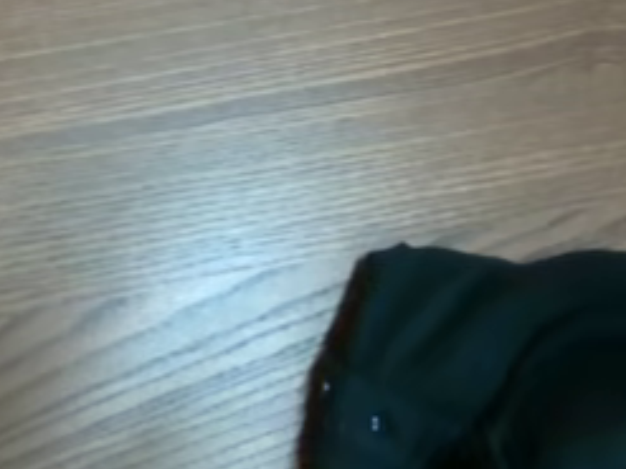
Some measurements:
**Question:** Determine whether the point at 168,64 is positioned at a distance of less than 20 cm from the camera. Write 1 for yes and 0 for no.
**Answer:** 0

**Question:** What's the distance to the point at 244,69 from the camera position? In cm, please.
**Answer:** around 44.7 cm

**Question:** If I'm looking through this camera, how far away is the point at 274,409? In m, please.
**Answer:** around 0.419 m

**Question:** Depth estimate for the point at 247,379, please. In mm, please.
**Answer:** around 418 mm

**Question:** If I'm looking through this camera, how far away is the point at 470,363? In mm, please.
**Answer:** around 410 mm

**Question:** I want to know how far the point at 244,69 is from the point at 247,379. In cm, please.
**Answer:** around 16.6 cm

